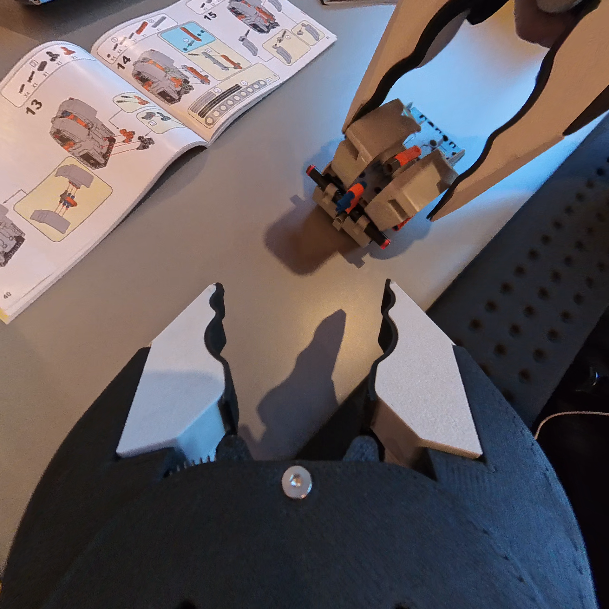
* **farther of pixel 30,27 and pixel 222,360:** pixel 30,27
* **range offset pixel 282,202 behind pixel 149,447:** 14.5 cm
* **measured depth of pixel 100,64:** 19.8 cm
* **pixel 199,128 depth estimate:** 20.4 cm
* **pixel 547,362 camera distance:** 18.3 cm
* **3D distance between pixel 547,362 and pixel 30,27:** 47.8 cm
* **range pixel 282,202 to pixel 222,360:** 15.8 cm
